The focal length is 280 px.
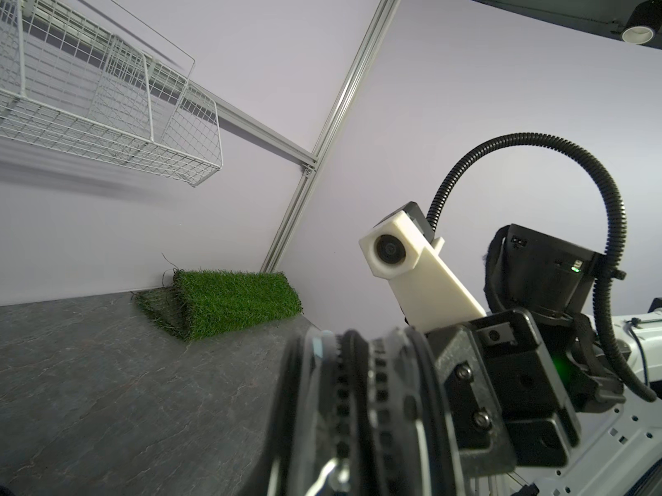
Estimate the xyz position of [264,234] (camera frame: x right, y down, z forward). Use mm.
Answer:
(-200, -40, 868)

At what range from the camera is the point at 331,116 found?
847mm

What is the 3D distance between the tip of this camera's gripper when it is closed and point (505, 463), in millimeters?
76

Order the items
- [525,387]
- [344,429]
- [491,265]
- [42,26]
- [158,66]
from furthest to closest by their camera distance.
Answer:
[158,66]
[42,26]
[491,265]
[525,387]
[344,429]

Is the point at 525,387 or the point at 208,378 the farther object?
the point at 208,378

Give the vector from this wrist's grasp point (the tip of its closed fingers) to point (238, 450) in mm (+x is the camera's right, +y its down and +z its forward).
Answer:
(-134, 217, 307)

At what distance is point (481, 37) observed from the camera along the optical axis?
26.95 inches

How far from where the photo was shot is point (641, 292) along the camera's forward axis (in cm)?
52.3

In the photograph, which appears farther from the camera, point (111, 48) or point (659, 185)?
point (659, 185)

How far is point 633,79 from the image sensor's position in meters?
0.54

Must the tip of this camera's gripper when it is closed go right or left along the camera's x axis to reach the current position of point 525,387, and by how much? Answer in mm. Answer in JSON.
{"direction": "right", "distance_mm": 83}

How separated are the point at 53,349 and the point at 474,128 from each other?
2.948 ft

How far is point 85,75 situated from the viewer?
404 mm

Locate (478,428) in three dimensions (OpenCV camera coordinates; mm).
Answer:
(63, 71, 115)

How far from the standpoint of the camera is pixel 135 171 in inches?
20.29

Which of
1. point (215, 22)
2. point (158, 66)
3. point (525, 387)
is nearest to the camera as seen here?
point (525, 387)

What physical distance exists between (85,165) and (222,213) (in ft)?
0.90

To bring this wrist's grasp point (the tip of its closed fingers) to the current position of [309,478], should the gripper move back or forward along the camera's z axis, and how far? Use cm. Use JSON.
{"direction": "back", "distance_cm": 4.0}

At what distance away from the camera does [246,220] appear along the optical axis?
781mm

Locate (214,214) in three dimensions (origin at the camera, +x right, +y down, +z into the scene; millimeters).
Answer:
(-277, -75, 686)

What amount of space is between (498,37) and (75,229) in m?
0.97

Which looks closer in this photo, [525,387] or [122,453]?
[525,387]

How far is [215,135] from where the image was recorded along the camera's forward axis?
22.57 inches

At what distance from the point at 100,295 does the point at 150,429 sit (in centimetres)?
28.4

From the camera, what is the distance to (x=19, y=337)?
40.5 centimetres

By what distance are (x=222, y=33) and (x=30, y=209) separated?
39.9 cm

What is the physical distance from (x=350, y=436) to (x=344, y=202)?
0.80m
